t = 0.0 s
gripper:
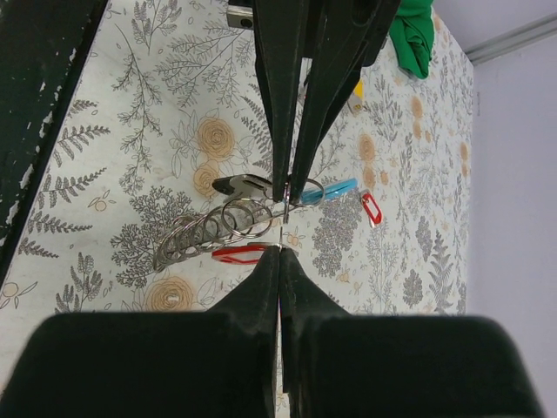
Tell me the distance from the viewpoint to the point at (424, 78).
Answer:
approximately 60.5 centimetres
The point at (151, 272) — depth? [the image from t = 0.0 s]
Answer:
approximately 26.3 centimetres
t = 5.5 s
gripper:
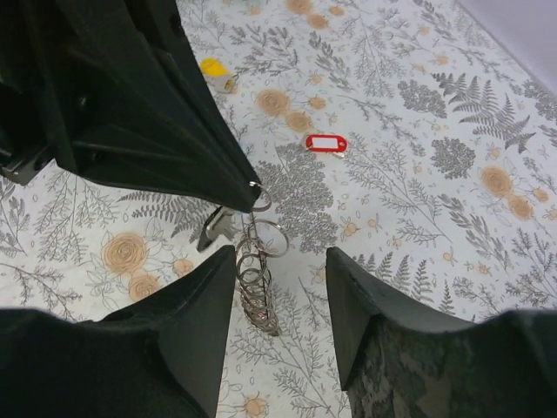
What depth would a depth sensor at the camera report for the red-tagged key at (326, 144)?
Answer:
approximately 39.2 centimetres
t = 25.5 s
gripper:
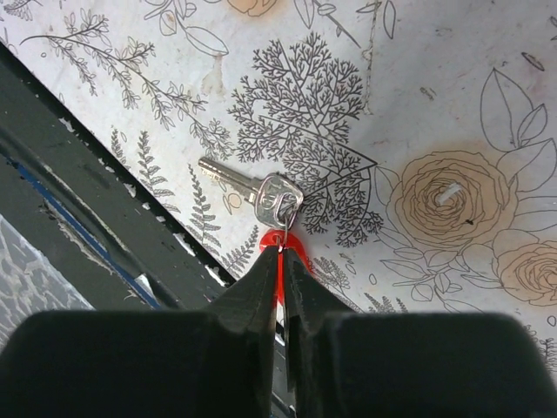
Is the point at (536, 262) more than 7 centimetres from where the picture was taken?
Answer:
yes
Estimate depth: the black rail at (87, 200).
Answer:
approximately 20.6 centimetres
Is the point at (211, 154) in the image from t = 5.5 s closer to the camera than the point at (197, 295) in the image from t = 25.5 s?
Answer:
yes
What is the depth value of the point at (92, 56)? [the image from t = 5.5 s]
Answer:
approximately 10.5 centimetres
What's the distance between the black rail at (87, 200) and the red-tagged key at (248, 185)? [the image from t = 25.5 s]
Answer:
approximately 11.7 centimetres
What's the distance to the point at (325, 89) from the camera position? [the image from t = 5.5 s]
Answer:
approximately 42.8 centimetres
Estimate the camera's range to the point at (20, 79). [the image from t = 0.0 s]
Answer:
approximately 21.6 centimetres
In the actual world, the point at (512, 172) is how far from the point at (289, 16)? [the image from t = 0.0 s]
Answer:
approximately 73.6 centimetres
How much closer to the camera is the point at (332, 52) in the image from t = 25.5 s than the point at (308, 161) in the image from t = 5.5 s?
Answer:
26.9 centimetres
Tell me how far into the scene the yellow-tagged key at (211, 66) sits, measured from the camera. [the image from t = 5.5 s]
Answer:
approximately 41.4 centimetres
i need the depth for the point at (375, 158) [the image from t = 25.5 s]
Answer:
approximately 12.5 centimetres
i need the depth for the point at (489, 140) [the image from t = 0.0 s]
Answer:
approximately 73.6 centimetres
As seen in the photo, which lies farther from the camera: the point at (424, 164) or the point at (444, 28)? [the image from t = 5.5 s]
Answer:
the point at (444, 28)
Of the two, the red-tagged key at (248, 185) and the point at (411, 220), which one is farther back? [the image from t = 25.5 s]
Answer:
the red-tagged key at (248, 185)
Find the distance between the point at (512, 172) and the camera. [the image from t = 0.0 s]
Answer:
approximately 68.4 centimetres
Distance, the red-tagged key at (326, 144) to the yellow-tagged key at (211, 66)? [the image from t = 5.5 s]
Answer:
approximately 17.1 centimetres
